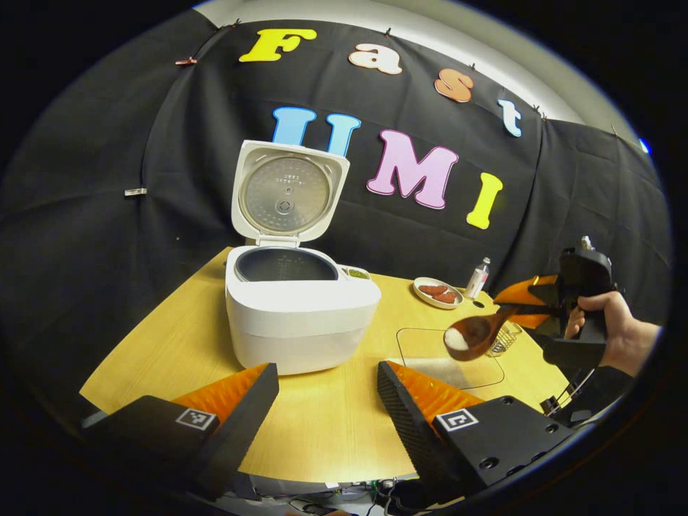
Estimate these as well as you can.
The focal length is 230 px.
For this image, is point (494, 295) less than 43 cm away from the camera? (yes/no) No
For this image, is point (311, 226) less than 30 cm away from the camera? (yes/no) No
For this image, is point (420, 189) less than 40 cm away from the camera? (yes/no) No
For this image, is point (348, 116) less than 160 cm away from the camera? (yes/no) Yes
